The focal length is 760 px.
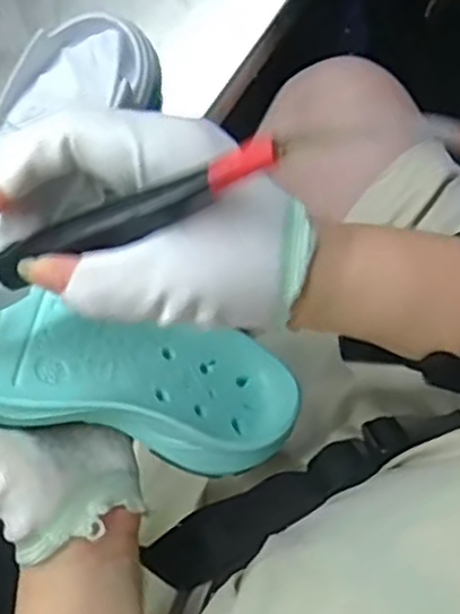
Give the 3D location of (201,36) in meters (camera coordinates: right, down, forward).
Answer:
(-0.020, -0.186, 0.533)

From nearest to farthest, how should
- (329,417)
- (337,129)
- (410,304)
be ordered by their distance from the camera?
(410,304)
(329,417)
(337,129)

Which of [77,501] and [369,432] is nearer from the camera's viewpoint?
[77,501]

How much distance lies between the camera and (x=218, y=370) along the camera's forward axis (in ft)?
1.234

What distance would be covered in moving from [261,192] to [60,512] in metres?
0.153

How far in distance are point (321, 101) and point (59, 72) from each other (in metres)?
0.190

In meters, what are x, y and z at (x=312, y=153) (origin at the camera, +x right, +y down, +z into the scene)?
(0.062, -0.115, 0.575)

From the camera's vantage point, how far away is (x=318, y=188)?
583 mm

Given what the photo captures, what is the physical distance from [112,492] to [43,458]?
3.6cm

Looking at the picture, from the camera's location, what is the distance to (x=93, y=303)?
261 millimetres

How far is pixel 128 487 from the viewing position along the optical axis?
33.9 centimetres

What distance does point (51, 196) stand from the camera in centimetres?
28.8

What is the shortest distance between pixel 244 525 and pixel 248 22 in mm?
346

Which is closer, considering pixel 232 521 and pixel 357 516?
pixel 357 516

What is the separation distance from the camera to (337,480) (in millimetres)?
351

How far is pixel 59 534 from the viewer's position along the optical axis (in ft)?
1.012

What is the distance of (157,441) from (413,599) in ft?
0.494

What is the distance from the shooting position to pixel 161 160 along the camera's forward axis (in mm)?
264

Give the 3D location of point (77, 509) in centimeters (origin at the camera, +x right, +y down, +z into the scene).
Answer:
(-6.4, 8.5, 31.4)

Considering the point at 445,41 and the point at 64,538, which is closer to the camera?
the point at 64,538

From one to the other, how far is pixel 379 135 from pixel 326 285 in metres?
0.321

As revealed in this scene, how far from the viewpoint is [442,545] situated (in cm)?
23.7

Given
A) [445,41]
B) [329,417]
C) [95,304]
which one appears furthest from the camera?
[445,41]
